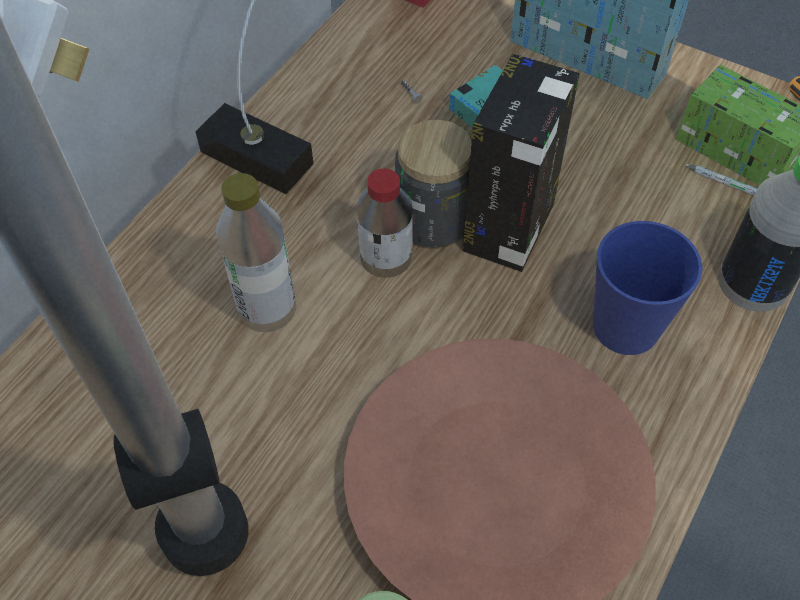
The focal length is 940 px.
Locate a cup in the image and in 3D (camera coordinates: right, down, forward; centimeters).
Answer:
[641,275], at (22.9, -2.3, 88.9)

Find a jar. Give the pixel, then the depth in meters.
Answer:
(435, 179), 0.873 meters

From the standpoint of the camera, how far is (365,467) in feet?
2.647

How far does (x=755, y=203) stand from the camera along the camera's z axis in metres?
0.834

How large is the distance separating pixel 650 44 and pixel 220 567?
697 mm

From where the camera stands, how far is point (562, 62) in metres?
1.110

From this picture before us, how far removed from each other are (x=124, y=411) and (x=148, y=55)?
66.9 cm

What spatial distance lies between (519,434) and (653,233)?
0.218 metres

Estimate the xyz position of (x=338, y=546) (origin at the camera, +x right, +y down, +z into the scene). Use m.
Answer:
(-0.052, 0.206, 0.786)

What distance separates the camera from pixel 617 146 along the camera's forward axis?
1.037 metres

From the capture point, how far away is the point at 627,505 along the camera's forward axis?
78.7cm

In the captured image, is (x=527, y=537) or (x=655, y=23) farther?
(x=655, y=23)

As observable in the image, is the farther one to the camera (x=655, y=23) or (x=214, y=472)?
(x=655, y=23)

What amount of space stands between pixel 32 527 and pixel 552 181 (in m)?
0.569

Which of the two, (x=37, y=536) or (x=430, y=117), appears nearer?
(x=37, y=536)

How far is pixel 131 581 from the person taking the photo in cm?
77.1

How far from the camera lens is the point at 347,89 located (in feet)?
3.579

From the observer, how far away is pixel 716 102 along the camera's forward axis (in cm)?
97.8

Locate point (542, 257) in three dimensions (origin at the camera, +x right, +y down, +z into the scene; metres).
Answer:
(0.145, -0.043, 0.953)
